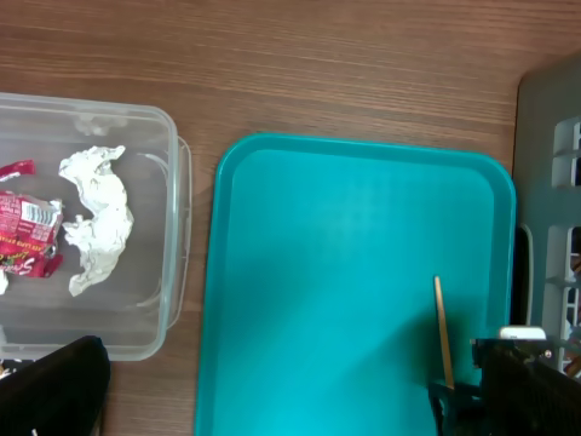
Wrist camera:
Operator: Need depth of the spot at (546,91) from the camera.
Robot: The camera is 378 millimeters from the spot at (546,91).
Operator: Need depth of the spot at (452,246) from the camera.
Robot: The camera is 405 millimeters from the spot at (452,246).
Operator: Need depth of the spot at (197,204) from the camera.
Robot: The camera is 391 millimeters from the spot at (197,204).
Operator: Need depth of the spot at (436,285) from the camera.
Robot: The camera is 402 millimeters from the spot at (436,285).
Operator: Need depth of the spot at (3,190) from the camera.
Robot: The camera is 360 millimeters from the spot at (3,190).
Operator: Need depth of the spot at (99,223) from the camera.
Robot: The camera is 357 millimeters from the spot at (99,223).
